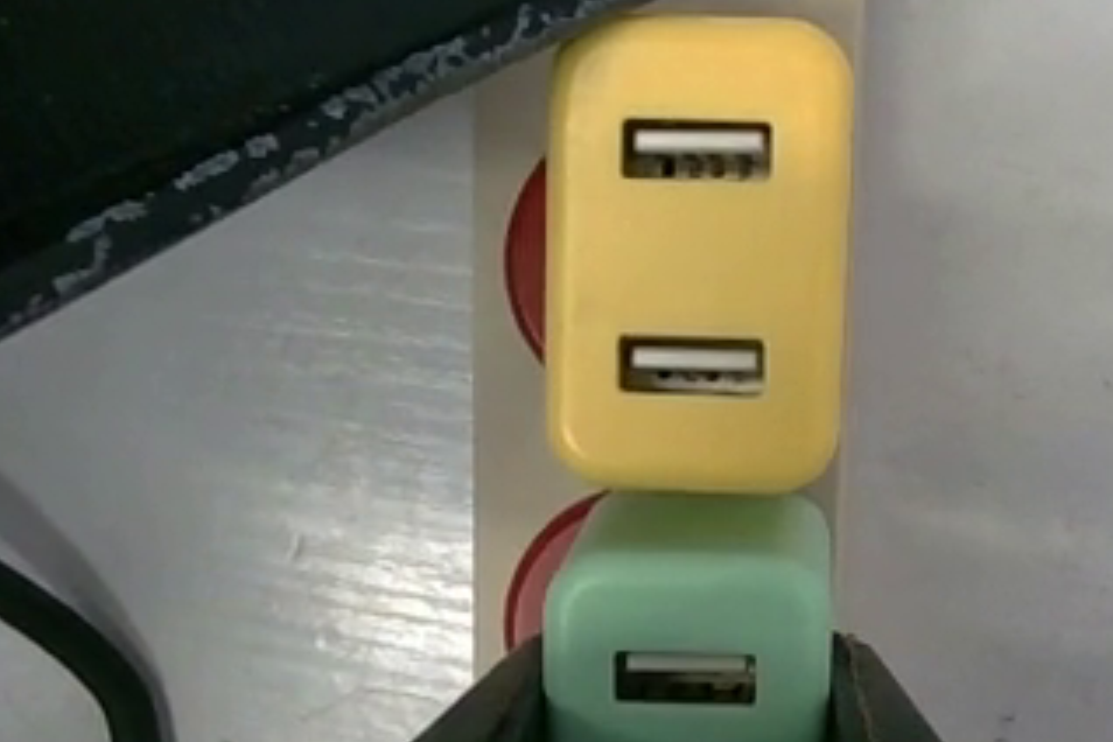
Am I right that the yellow plug is wider than 1 centimeter?
Answer:
Yes.
real length of the yellow plug? Answer in cm. No need to be exact. Answer in a sentence.
Answer:
A ruler laid along the yellow plug would read about 4 centimeters.
Please give distance of the green adapter at (x=687, y=617) from the yellow plug at (x=701, y=131). Answer in cm. No need to be exact. Reply in plain English.
Answer:
Straight-line distance, the green adapter at (x=687, y=617) to the yellow plug at (x=701, y=131): 4 centimeters.
